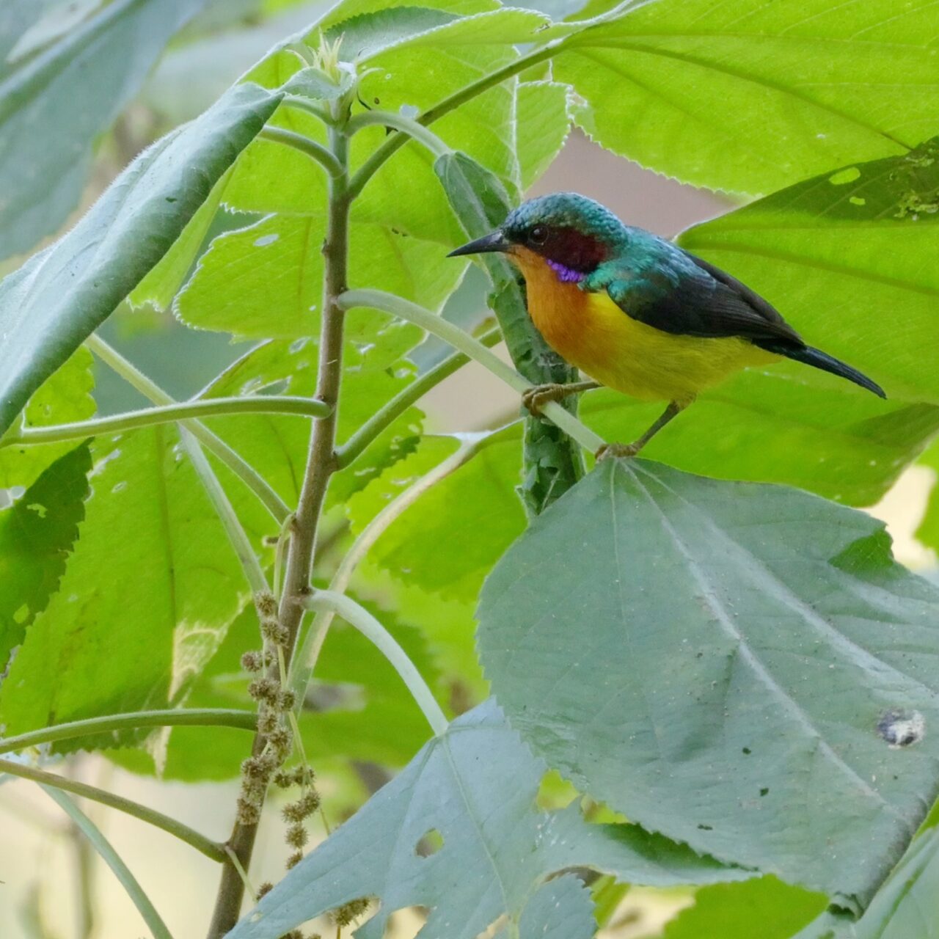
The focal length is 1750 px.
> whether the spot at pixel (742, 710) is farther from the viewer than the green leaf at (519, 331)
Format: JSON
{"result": false}
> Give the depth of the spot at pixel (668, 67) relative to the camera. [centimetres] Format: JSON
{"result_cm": 39}
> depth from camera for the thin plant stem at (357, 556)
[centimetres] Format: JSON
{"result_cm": 41}
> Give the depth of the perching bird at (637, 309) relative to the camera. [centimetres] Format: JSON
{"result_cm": 41}
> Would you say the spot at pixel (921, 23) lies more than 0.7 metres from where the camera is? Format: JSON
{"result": false}
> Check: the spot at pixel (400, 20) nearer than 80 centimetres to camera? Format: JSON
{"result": true}
